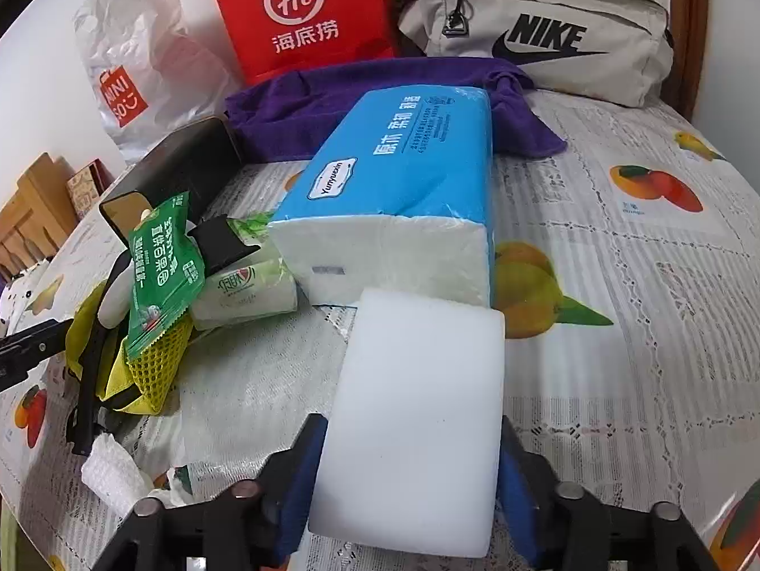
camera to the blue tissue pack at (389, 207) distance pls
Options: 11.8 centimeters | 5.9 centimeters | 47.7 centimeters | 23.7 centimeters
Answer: 11.8 centimeters
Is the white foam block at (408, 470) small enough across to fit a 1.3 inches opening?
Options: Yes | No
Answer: No
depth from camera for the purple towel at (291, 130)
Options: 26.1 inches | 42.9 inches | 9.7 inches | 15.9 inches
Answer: 9.7 inches
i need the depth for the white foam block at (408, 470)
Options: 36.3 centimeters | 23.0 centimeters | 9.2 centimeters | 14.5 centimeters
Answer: 9.2 centimeters
